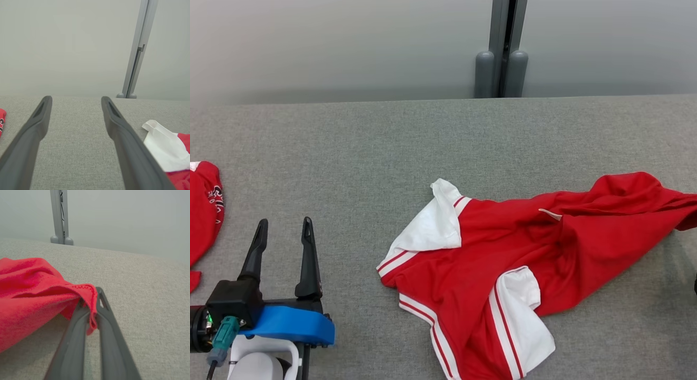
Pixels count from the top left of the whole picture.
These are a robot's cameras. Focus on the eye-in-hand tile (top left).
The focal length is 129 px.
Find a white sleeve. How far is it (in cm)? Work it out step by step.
Pixel: (165, 147)
Endpoints: (147, 120), (183, 169)
Apparent size = √((183 − 147)² + (169 − 120)²) = 61 px
Actual size ≈ 10.4 cm
Distance from the camera = focal length × actual size ÷ apparent size = 129 × 10.4 ÷ 61 = 22.0 cm
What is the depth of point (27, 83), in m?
0.704
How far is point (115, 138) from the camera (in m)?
0.077
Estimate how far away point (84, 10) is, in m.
0.540
